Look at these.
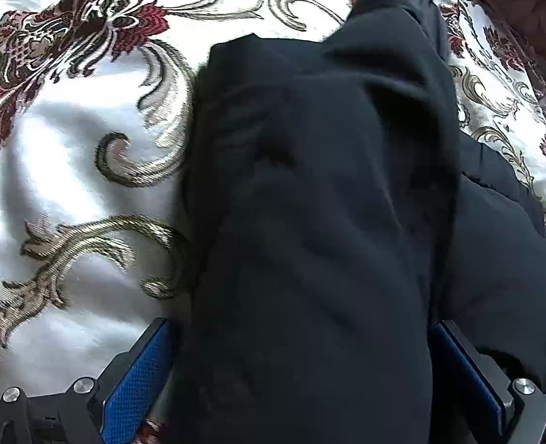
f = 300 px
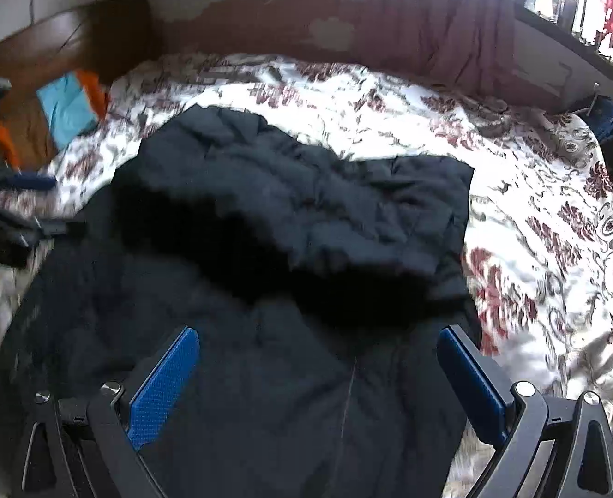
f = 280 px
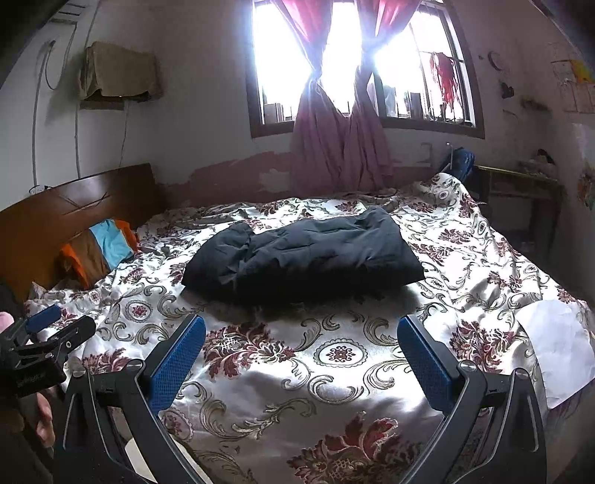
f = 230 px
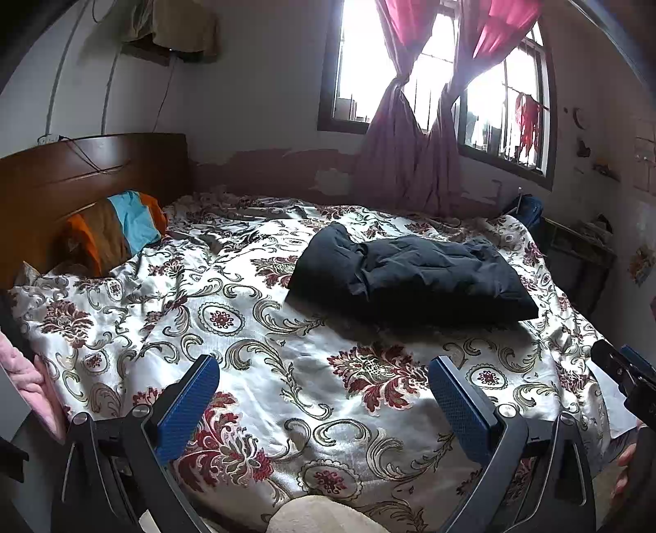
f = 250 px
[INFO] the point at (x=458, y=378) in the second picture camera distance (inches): 3.5
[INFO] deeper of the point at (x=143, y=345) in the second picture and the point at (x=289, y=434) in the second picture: point at (x=143, y=345) in the second picture
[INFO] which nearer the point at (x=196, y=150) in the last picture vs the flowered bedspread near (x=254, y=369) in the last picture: flowered bedspread near (x=254, y=369) in the last picture
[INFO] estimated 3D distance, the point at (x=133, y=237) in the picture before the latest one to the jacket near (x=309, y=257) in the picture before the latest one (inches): 41.0
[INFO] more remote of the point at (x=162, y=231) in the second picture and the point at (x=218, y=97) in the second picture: point at (x=218, y=97) in the second picture
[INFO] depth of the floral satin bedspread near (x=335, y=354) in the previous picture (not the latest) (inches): 12.8
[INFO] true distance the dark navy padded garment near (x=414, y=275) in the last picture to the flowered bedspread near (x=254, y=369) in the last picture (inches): 11.9
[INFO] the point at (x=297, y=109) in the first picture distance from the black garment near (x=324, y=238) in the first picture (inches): 1.6
